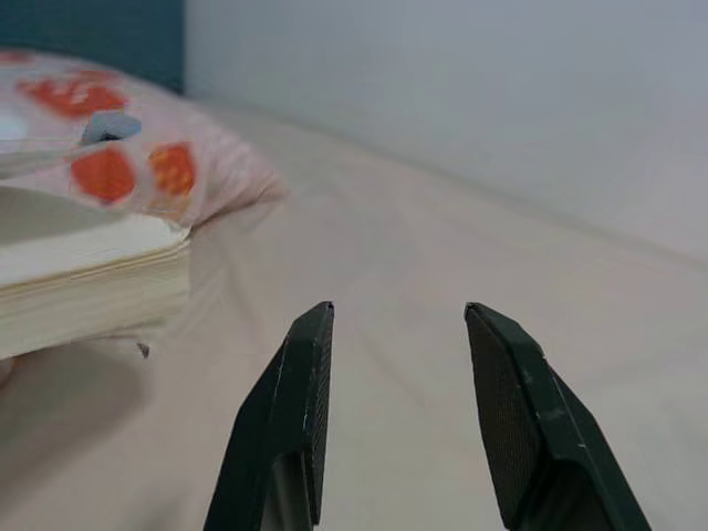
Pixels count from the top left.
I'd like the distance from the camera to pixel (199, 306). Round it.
Approximately 44 centimeters.
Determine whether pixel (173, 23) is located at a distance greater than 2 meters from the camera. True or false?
False.
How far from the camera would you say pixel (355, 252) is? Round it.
Approximately 58 centimeters.
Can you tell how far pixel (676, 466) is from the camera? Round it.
Approximately 38 centimeters.
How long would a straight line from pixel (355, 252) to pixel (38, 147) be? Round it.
Approximately 34 centimeters.
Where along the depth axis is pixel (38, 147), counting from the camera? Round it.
Approximately 37 centimeters.
